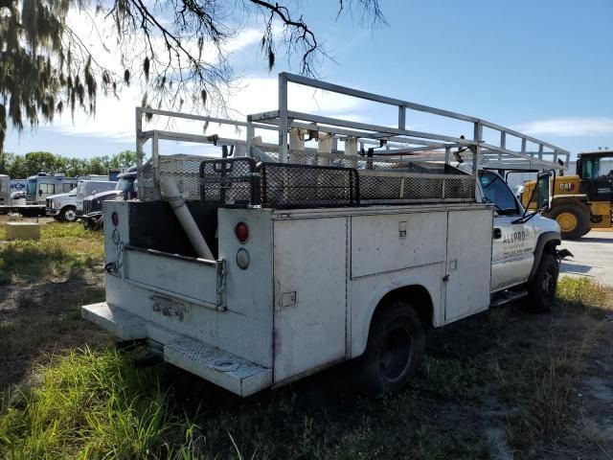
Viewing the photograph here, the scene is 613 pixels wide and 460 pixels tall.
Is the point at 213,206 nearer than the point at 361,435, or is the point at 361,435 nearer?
the point at 361,435

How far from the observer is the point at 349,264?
126 inches

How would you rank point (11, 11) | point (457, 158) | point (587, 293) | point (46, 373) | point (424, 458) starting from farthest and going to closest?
1. point (11, 11)
2. point (587, 293)
3. point (457, 158)
4. point (46, 373)
5. point (424, 458)

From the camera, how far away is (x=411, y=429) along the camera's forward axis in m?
3.26

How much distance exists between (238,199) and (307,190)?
1.76 ft

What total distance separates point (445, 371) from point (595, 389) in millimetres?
1202

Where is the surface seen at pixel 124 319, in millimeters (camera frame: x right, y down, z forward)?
(-1410, 692, 3793)

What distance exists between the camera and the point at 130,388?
3578mm

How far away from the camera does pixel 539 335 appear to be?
5.45m

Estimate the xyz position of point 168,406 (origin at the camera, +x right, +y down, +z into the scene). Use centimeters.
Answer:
(-96, 122, 340)

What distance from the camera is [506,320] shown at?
5.96m

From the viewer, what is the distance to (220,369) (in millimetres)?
2824

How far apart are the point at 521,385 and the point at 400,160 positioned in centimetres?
216

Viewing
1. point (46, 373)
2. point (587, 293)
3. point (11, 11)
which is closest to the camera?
point (46, 373)

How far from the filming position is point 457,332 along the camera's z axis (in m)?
5.34

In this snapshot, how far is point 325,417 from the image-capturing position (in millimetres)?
3402

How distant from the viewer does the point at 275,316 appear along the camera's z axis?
2.78 m

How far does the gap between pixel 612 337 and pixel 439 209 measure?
3018 mm

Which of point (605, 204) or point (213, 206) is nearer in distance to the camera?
point (213, 206)

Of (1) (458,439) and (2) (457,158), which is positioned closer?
(1) (458,439)

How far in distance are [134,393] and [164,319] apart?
560 mm

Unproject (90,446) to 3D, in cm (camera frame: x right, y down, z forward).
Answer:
(-125, 125, 284)

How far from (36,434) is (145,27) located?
6611 mm
